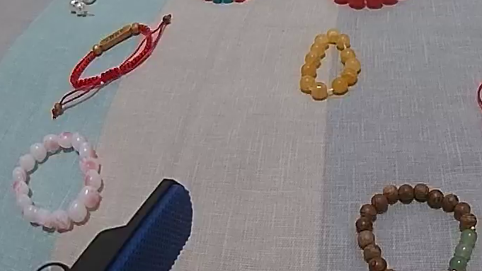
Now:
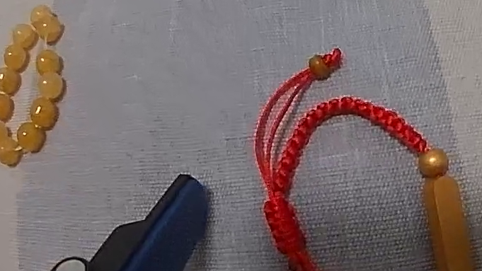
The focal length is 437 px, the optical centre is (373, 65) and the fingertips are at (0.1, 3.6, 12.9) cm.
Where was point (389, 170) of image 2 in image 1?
out of view
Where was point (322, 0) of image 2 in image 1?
out of view
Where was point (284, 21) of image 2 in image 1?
[481, 57]
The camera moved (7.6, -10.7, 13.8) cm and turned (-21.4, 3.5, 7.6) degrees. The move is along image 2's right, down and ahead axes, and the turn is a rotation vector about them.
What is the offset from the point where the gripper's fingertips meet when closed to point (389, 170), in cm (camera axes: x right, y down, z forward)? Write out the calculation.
In image 1: out of view, so can't triangulate
Depth by eye ≈ 11.4 cm
Right of the camera = (x - centre x) * depth / focal length = (389 - 373) * 11.4 / 437 = 0.4 cm
Down from the camera = (y - centre y) * depth / focal length = (170 - 65) * 11.4 / 437 = 2.7 cm
From the fingertips = (right, down, depth) - fingertips = (0.4, 2.7, 11.4) - (0.1, 3.6, 12.9) = (0.3, -0.9, -1.5) cm
Is that point where the fingertips would close? maybe
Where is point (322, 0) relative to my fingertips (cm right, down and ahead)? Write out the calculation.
In image 1: out of view, so can't triangulate
Depth by eye ≈ 13.9 cm
Right of the camera = (x - centre x) * depth / focal length = (322 - 373) * 13.9 / 437 = -1.6 cm
Down from the camera = (y - centre y) * depth / focal length = (0 - 65) * 13.9 / 437 = -2.1 cm
From the fingertips = (right, down, depth) - fingertips = (-1.6, -2.1, 13.9) - (0.1, 3.6, 12.9) = (-1.7, -5.7, 1.0) cm
Is that point where the fingertips would close? no
